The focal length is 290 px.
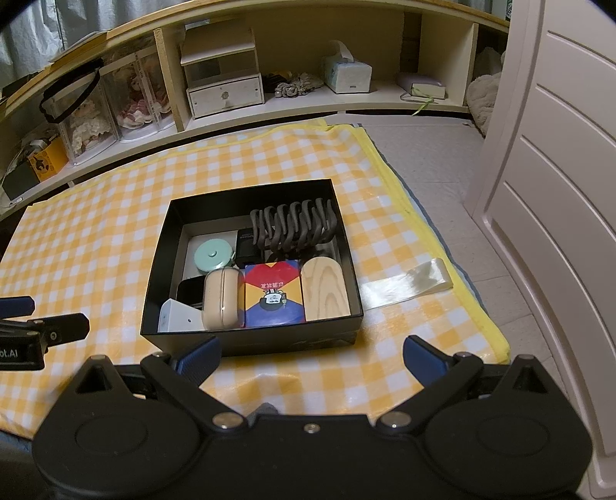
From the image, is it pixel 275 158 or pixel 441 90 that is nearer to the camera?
pixel 275 158

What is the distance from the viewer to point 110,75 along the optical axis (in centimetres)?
45.3

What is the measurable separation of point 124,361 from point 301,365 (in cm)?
20.1

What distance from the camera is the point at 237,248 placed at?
0.32m

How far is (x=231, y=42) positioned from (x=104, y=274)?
523 millimetres

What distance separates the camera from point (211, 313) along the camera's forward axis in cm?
25.5

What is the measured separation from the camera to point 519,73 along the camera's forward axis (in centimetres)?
21.8

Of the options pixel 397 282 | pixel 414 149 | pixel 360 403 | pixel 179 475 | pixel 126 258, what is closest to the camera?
pixel 179 475

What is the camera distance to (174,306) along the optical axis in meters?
0.25

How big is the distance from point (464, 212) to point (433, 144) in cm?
19.1

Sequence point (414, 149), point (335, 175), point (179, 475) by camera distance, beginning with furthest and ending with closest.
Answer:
point (414, 149) → point (335, 175) → point (179, 475)

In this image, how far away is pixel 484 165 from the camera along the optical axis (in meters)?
0.35

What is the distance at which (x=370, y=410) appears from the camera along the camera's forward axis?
22.4 cm

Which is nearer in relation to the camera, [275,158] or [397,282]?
[397,282]

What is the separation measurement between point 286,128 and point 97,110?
525 millimetres

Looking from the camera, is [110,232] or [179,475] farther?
[110,232]

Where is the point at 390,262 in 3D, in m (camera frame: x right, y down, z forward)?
(0.086, -0.005, 0.318)

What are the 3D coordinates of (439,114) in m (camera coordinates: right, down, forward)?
(0.320, -0.392, 0.609)

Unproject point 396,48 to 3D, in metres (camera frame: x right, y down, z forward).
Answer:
(0.248, -0.664, 0.656)

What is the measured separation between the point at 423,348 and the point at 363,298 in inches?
7.78

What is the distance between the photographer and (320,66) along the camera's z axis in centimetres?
66.7

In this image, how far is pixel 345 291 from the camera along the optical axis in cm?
28.4

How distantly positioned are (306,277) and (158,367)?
0.23m
